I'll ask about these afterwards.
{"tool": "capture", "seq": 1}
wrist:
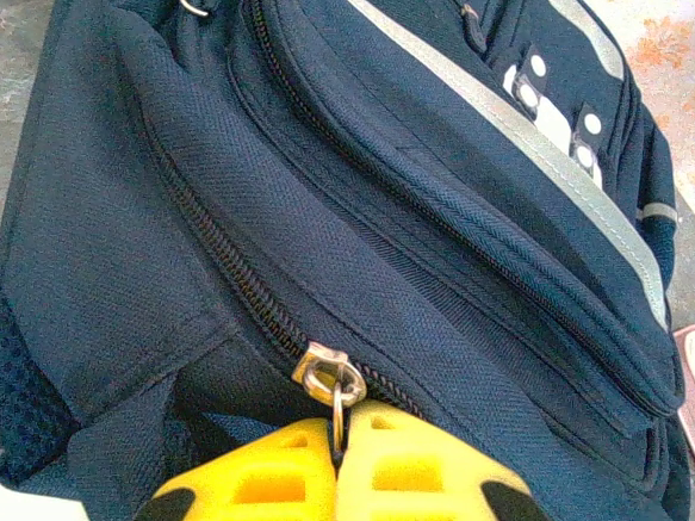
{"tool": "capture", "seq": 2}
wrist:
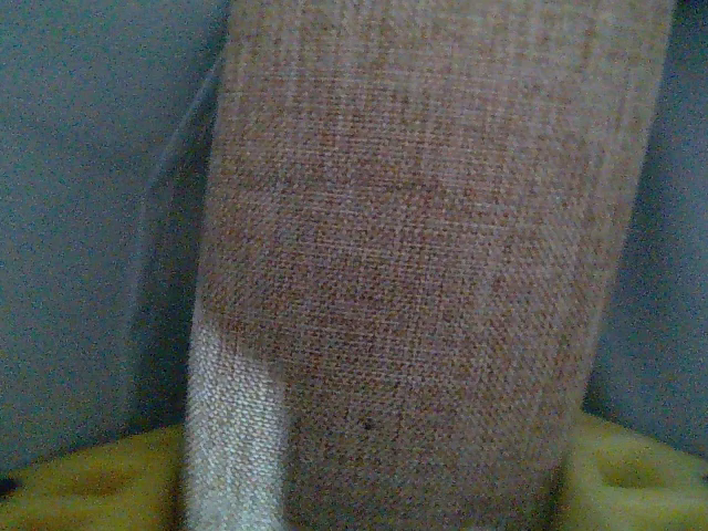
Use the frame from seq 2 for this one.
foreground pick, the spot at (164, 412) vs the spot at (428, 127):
The spot at (428, 127).
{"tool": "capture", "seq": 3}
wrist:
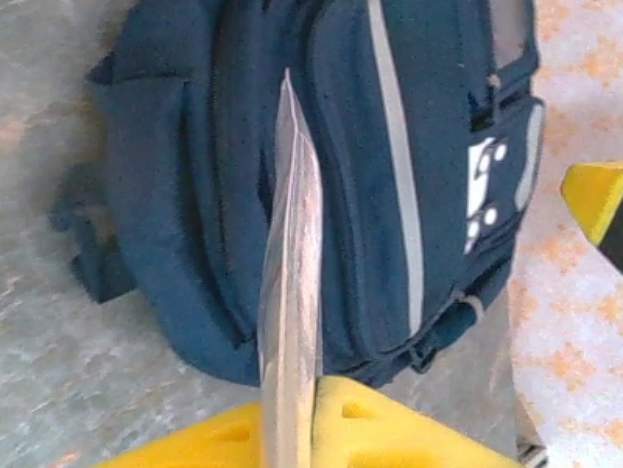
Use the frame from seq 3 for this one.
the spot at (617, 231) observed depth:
25.2 cm.
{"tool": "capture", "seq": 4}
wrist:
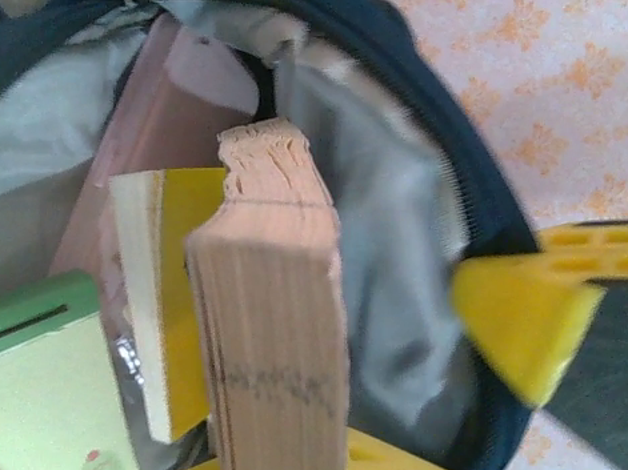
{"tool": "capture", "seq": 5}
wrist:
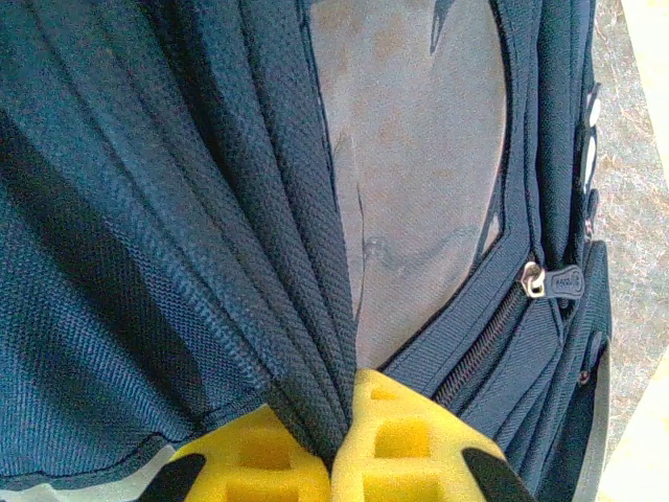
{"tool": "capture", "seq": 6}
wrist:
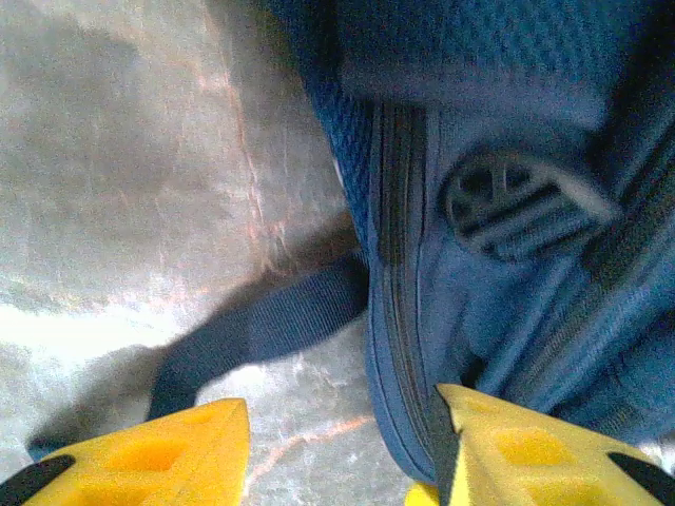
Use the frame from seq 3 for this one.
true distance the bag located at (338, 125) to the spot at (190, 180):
8.7 cm.
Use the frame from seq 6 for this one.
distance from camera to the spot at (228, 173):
13.9 cm.
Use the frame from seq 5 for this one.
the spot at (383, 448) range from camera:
6.9 cm.
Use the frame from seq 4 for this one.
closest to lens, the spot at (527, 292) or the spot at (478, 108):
The spot at (527, 292).
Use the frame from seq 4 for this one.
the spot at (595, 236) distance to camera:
15.0 cm.
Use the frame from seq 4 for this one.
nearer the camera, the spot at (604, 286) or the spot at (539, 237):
The spot at (604, 286).
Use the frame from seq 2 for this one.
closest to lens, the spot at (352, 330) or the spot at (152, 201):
The spot at (352, 330).
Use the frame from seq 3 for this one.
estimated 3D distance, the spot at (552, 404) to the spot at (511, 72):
46.3 cm.
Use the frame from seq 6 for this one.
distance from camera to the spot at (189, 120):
12.8 cm.
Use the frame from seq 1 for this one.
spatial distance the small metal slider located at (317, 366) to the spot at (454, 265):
6.4 cm.
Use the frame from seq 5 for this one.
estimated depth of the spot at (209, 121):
7.9 cm.
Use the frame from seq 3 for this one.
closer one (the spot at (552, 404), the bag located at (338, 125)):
The bag located at (338, 125).
